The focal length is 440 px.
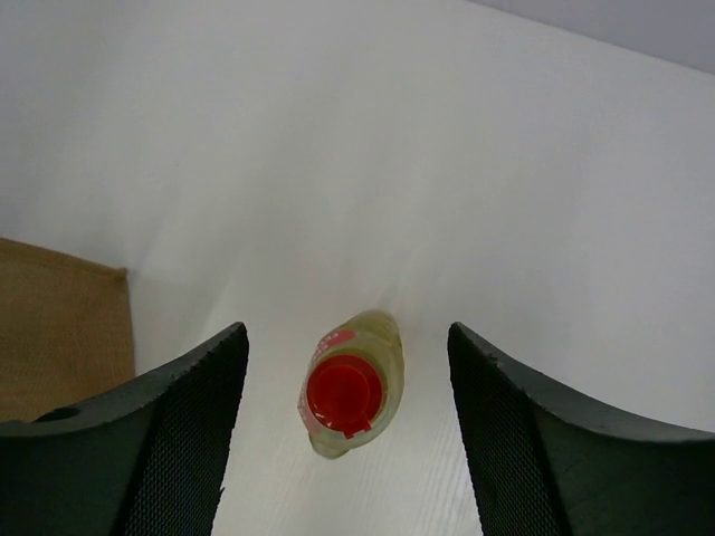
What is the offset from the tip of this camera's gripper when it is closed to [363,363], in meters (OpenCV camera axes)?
(0.006, 0.014, 0.015)

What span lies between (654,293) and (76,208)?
50.9 cm

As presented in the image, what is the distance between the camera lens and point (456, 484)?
1.106 feet

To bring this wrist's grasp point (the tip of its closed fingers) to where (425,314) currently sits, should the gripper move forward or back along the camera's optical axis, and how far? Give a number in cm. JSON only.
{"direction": "forward", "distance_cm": 21.5}

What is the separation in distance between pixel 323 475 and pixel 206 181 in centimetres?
27.0

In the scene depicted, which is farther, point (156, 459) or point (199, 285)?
point (199, 285)

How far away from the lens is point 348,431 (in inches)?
6.24

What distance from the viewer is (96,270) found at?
1.097ft

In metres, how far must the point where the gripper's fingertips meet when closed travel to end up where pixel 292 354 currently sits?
0.223

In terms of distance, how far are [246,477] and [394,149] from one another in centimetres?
30.3

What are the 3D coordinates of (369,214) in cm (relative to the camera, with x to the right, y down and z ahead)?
(1.0, -5.0, 38.2)

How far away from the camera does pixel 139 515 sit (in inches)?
2.92

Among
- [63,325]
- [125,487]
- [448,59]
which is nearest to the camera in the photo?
[125,487]

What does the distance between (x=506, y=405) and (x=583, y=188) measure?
34.8 centimetres

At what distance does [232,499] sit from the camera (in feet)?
1.117

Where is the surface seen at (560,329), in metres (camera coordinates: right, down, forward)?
(0.166, 0.048, 0.357)

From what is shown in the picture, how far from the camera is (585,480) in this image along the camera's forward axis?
0.061 meters

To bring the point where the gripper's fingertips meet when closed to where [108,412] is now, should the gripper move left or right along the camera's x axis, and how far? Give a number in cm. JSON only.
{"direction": "left", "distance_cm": 3.9}

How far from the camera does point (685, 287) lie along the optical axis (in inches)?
14.16

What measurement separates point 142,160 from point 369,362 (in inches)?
13.36

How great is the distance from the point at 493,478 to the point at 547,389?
0.026m

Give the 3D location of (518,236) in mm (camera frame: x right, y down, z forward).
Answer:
(138, -30, 374)

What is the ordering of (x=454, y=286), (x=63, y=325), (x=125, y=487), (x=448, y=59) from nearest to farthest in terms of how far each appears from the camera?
1. (x=125, y=487)
2. (x=63, y=325)
3. (x=454, y=286)
4. (x=448, y=59)

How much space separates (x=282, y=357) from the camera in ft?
1.185

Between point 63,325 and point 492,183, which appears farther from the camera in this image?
point 492,183

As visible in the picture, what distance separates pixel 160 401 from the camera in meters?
0.083

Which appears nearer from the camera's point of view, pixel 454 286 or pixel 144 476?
pixel 144 476
